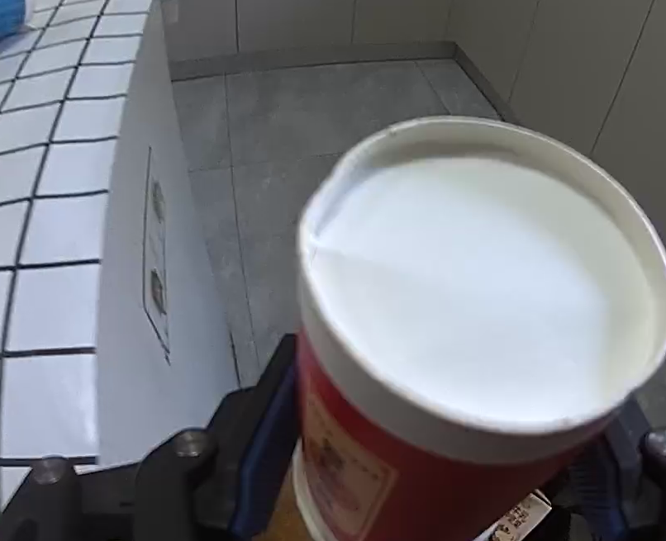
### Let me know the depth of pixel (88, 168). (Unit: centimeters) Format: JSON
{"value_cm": 20.5}

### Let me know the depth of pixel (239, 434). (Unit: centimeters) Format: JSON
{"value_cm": 8.8}

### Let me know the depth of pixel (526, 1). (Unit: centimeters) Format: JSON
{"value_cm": 128.2}

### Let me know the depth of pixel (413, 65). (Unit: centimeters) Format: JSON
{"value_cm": 184.4}

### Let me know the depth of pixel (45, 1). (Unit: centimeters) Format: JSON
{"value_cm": 32.8}

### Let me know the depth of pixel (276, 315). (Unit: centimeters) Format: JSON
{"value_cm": 116.7}

